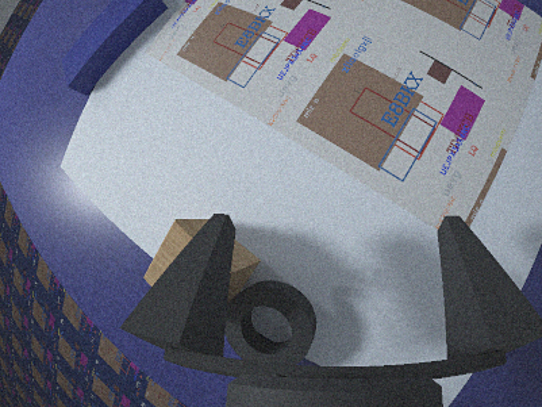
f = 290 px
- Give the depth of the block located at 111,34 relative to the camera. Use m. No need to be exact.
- It's about 0.21 m away.
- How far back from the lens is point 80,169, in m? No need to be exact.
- It's 0.25 m away.
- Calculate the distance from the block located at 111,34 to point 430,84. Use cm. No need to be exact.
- Best guess: 27 cm.
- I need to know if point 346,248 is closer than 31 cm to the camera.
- yes
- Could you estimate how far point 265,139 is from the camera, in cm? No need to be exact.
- Close to 19 cm.
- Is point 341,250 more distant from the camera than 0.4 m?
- no
